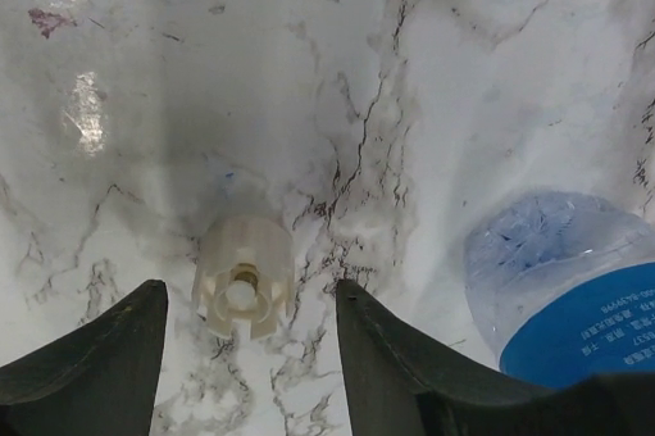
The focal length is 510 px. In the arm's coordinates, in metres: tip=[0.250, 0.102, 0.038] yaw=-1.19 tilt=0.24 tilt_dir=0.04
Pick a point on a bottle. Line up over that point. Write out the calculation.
Bottle: pixel (572, 277)
Spot straight below the gripper: (248, 280)
Offset right in the image ~ 0.087 m
Offset up in the image ~ 0.012 m
Image right, in the arm's axes = (cos(yaw), sin(yaw)) = (cos(-1.19), sin(-1.19)) = (0.372, -0.928)
Image up, in the arm's axes = (-sin(yaw), cos(yaw)) = (0.928, 0.372)
Move = offset right * image right + offset up * image up = 0.087 * (0.372, -0.928) + 0.012 * (0.928, 0.372) = (0.043, -0.076) m
Goal = tip + move = (0.250, 0.102) + (0.043, -0.076) = (0.293, 0.026) m
Distance to move = sqrt(0.043**2 + (-0.076)**2) = 0.087 m
Lined up to begin with (within 0.02 m)? 0.087 >= 0.02, so no
